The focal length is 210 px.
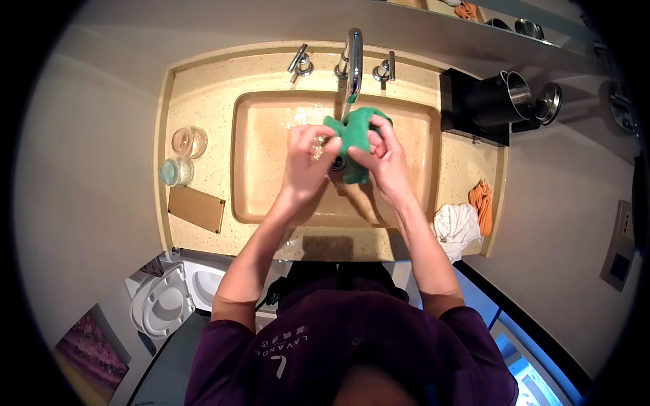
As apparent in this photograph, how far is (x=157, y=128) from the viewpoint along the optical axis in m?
0.408

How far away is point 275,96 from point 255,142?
5.96 inches

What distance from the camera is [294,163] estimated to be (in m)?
0.306

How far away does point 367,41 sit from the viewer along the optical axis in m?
0.399

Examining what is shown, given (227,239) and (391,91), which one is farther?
(227,239)

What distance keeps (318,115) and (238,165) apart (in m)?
0.276

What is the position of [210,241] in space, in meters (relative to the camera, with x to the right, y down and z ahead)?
(-0.354, 0.110, 0.527)

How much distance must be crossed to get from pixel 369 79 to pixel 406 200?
0.342 meters

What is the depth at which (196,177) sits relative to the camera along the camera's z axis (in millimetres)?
489

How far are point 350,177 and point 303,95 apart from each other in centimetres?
31.1

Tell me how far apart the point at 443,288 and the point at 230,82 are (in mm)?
691

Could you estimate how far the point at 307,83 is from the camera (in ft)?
1.501

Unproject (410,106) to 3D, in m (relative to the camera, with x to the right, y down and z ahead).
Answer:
(0.254, -0.314, 0.583)

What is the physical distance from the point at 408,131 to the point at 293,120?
36.2 cm

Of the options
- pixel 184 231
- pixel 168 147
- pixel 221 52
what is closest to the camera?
pixel 221 52

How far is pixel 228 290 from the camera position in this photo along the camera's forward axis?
0.310 metres

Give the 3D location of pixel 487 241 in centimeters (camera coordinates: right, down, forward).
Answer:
(53.0, 13.0, 55.3)

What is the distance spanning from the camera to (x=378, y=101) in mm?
579

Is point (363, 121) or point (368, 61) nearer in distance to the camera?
point (363, 121)

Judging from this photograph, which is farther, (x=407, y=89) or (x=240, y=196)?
(x=240, y=196)

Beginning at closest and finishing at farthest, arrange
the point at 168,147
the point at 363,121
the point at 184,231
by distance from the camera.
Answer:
the point at 363,121 < the point at 168,147 < the point at 184,231

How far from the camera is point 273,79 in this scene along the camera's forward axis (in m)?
0.447

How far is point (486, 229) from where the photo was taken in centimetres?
52.3
